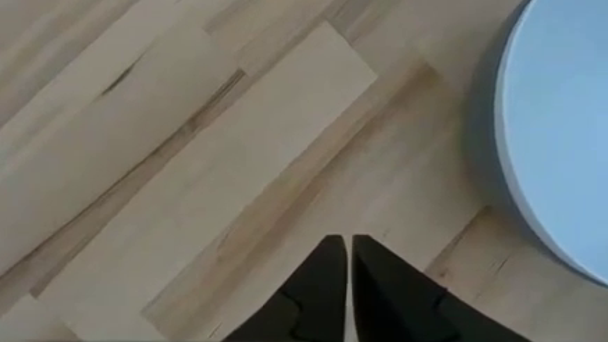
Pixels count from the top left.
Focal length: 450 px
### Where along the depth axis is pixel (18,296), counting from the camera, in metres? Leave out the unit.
0.219

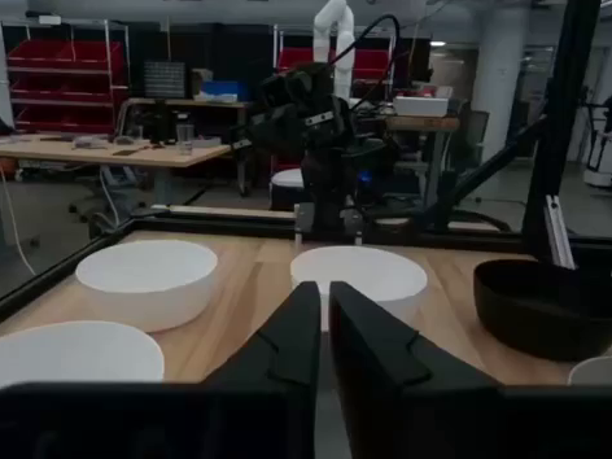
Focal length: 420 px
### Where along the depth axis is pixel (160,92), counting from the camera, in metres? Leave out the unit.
3.736

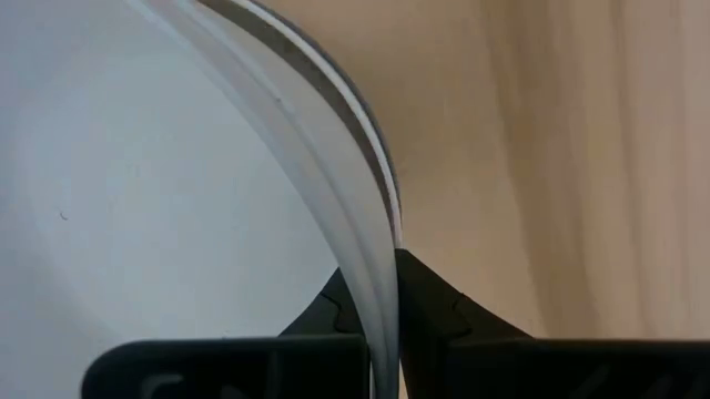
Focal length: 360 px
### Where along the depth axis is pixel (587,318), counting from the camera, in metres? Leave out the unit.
0.194

